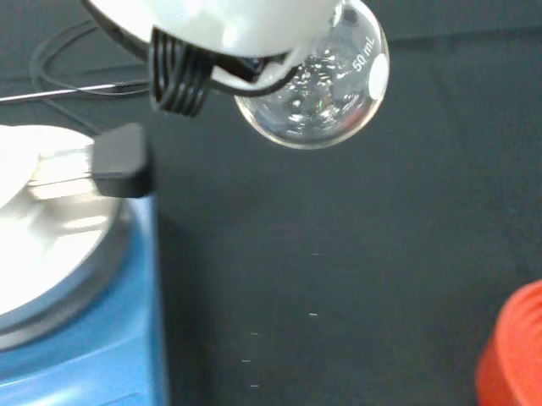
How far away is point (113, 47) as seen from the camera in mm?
541

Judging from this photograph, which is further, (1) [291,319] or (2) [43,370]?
(1) [291,319]

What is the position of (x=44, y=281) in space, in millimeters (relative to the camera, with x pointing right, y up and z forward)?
(-111, -38, 253)

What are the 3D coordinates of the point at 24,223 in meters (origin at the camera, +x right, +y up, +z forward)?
(-0.125, -0.010, 0.262)

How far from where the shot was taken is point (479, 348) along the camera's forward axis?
0.313m

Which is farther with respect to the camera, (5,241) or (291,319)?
(291,319)

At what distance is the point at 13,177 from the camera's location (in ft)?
0.845

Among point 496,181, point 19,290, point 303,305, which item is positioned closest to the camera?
point 19,290

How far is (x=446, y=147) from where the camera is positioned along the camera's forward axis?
426mm

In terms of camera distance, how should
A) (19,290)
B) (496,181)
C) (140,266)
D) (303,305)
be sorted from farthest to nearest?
(496,181) → (303,305) → (140,266) → (19,290)

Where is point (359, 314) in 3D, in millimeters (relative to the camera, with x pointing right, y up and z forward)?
(55, -71, 331)

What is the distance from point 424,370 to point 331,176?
165 millimetres

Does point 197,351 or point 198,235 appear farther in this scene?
point 198,235

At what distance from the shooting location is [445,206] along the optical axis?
15.16 inches

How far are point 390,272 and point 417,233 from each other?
1.56 inches

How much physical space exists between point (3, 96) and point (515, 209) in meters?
0.458

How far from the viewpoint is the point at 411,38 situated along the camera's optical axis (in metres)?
0.532

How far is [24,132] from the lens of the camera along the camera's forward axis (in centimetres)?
29.1

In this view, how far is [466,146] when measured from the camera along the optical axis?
0.425 metres

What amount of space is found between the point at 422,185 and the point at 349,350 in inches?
5.92

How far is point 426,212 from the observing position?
38.2 centimetres

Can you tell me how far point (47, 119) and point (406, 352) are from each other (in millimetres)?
364

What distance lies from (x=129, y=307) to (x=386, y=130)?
0.269 metres
